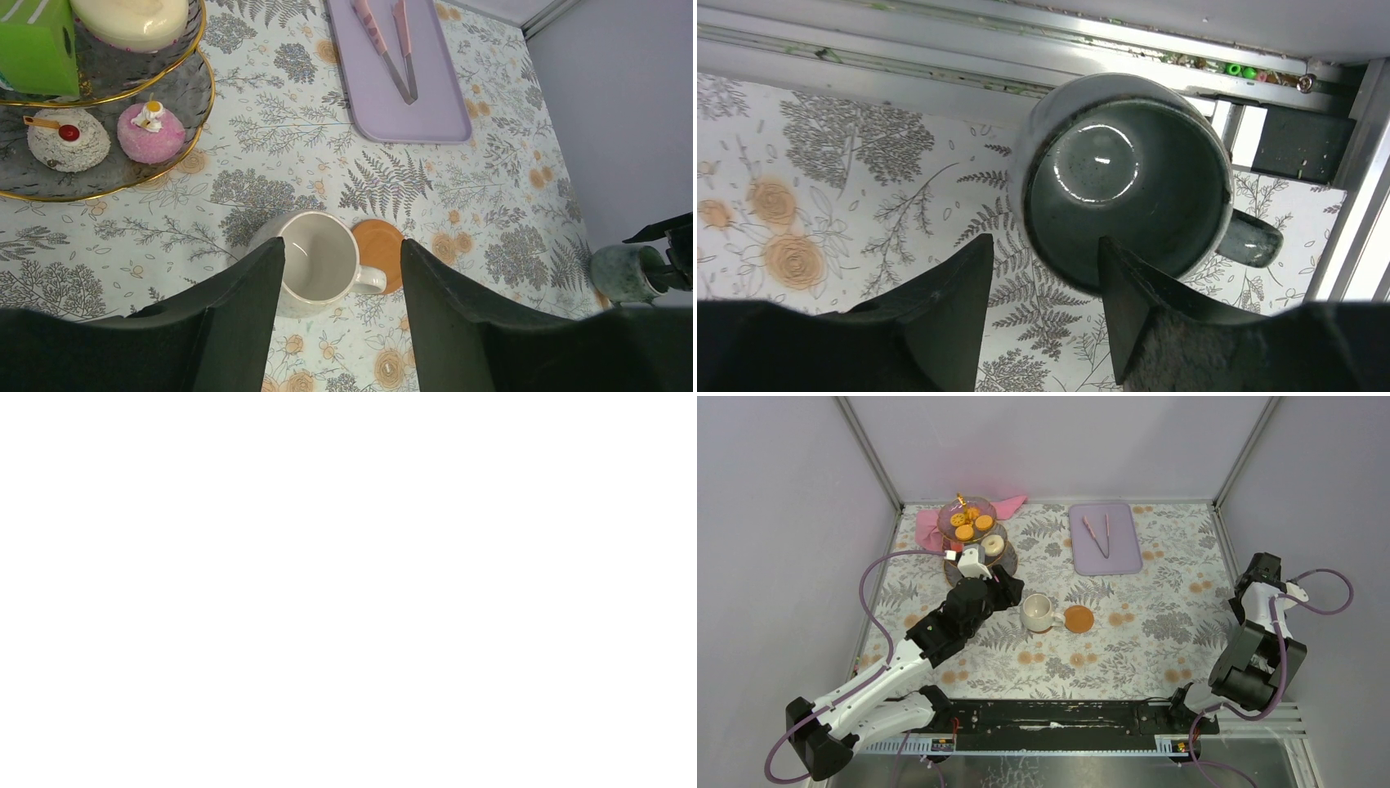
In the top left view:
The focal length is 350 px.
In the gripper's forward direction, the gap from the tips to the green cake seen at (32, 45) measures 9.6 cm.
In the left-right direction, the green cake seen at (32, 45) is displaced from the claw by 16.2 cm left.
